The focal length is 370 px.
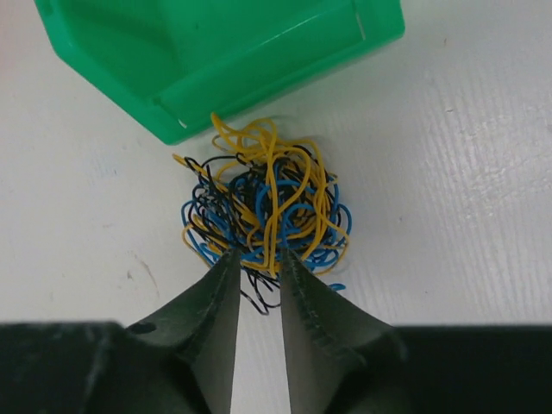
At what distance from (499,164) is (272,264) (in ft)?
0.383

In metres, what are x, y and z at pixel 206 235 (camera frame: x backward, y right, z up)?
(-0.197, -0.037, -0.015)

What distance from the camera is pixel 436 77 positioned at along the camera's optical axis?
6.98 inches

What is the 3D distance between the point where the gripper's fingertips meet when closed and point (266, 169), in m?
0.048

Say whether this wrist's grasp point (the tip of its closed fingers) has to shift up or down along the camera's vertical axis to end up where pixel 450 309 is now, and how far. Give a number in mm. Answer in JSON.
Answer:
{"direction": "down", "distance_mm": 34}

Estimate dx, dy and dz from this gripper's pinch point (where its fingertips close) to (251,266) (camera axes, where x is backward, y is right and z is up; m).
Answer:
(-0.041, -0.006, -0.011)

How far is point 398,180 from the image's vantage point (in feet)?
0.625

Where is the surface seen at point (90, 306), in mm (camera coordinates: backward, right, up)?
(-265, -136, -73)

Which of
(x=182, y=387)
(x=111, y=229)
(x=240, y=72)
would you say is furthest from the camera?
(x=111, y=229)

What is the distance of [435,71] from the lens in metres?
0.177

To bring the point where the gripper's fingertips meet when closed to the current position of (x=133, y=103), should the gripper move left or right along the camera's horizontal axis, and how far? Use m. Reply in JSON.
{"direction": "left", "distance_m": 0.060}

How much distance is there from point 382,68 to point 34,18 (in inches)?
8.76

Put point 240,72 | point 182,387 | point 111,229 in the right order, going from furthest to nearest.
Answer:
point 111,229
point 240,72
point 182,387

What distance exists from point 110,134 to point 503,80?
0.218 metres

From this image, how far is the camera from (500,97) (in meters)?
0.172

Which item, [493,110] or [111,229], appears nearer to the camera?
[493,110]

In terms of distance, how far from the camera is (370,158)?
0.192m

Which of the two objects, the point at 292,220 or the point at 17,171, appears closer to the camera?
the point at 292,220

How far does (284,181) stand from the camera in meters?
0.175

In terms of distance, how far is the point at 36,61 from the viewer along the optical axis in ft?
0.789

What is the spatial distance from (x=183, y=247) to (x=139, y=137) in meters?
0.074

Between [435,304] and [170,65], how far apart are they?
19.0 centimetres

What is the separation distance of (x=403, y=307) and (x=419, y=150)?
0.273 ft

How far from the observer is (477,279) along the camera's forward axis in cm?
18.9

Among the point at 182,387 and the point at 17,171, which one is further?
the point at 17,171

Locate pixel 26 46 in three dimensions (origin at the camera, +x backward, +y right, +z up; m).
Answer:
(-0.241, -0.166, 0.107)

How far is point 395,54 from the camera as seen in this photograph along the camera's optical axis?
0.592 ft
